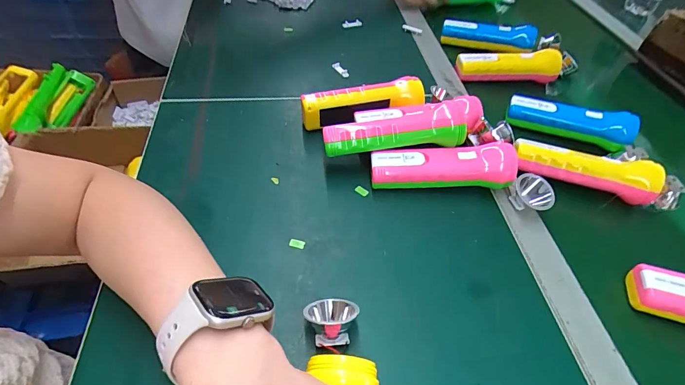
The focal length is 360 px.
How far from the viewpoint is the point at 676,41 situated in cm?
54.3

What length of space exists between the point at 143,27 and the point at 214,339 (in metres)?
0.724

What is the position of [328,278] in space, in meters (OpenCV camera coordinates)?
(-0.013, 0.080, 0.334)

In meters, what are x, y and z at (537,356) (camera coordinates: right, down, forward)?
(0.162, 0.136, 0.293)

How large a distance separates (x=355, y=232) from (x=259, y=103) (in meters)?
0.236

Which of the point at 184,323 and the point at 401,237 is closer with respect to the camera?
the point at 184,323

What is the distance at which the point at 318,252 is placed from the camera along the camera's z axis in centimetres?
35.0

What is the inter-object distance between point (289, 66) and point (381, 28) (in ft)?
0.640

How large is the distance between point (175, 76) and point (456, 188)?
1.654 ft

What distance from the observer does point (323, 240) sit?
0.359 meters

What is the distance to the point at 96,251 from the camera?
0.274 metres

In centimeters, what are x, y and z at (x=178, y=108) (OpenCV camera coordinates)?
(-20.9, -10.7, 46.6)

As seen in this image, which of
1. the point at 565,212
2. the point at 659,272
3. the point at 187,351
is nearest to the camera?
the point at 187,351

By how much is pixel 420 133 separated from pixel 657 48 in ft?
1.658

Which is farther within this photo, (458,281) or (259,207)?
(259,207)

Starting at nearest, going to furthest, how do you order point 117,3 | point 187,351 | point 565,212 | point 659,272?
point 187,351 → point 659,272 → point 565,212 → point 117,3

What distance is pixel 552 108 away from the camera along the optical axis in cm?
45.3

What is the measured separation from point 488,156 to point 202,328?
31.7cm

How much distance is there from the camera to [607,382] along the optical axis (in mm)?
282

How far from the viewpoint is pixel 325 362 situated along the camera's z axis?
0.788 feet

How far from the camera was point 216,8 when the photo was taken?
659 millimetres

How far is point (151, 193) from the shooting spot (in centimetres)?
30.9

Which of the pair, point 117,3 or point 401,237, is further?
point 117,3
